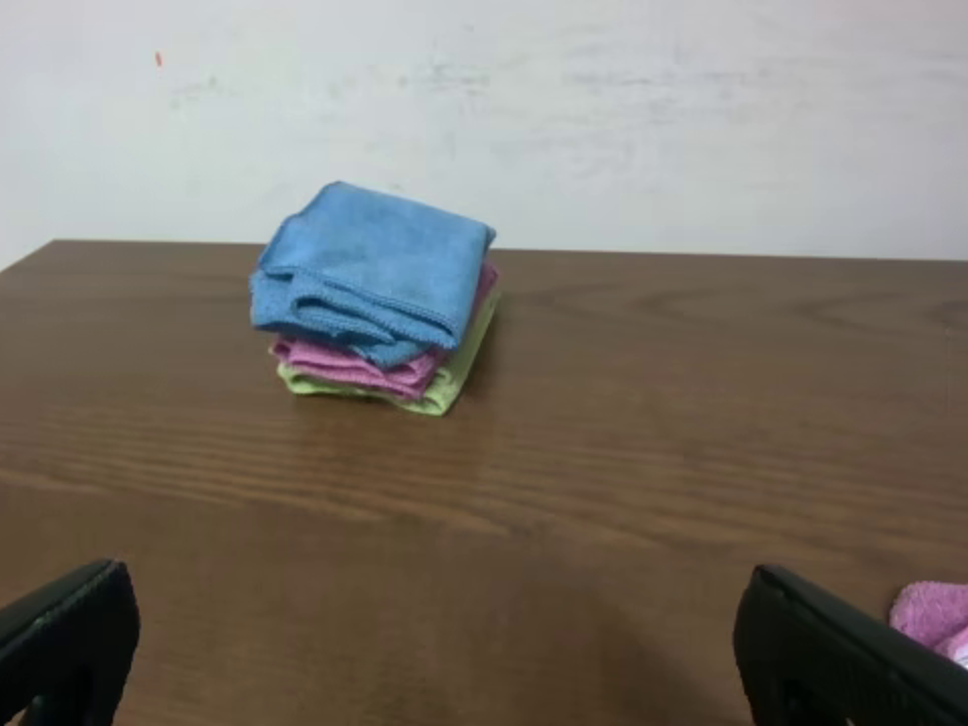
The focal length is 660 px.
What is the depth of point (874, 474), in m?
0.342
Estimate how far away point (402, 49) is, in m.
0.593
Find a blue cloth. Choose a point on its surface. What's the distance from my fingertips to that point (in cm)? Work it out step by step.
Where the fingertips would meet: pixel (423, 595), depth ~ 9.5 cm
Blue cloth: pixel (366, 279), depth ~ 37.7 cm
Forward = object depth - fingertip depth = 37.7 - 9.5 = 28.2 cm
Right of the fingertips ~ -3.6 cm
Down from the fingertips ~ -8.2 cm
Straight-line distance = sqrt(forward**2 + right**2 + down**2) = sqrt(28.2**2 + (-3.6)**2 + (-8.2)**2) = 29.6 cm
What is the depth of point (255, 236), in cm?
71.8
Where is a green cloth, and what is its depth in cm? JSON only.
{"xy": [450, 376], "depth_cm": 40.6}
